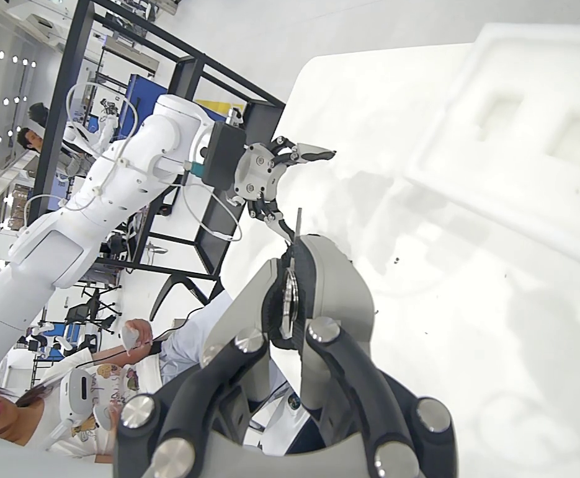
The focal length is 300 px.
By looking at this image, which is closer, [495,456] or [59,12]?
[495,456]

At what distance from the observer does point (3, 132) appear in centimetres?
459.6

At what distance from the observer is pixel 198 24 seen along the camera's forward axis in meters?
4.007

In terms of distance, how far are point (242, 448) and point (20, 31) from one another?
6.869 meters

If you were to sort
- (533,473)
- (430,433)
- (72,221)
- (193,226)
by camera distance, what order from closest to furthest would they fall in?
(430,433) < (533,473) < (72,221) < (193,226)

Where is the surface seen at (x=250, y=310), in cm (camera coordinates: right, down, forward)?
(-1.4, 2.5, 10.0)

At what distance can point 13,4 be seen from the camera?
13.655 feet

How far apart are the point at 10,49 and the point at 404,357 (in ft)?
21.966

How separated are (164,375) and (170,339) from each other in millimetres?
148

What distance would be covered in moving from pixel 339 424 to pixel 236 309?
0.048 m

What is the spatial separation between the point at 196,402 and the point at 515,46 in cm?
44.9

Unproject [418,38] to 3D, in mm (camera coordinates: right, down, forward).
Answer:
(525, -829, 1208)

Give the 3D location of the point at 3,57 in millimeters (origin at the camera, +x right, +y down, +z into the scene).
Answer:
(-4333, -2751, 4298)

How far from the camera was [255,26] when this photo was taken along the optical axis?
99.52 inches

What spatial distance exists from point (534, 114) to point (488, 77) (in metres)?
0.076

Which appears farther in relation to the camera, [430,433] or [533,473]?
[533,473]

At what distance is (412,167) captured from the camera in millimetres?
386

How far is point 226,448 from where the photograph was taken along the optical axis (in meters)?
0.059

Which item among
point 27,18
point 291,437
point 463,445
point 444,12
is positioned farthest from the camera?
point 27,18

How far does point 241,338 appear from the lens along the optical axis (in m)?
0.085

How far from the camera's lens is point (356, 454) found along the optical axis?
0.189 feet

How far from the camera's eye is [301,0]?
2.027m

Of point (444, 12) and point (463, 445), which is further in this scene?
point (444, 12)
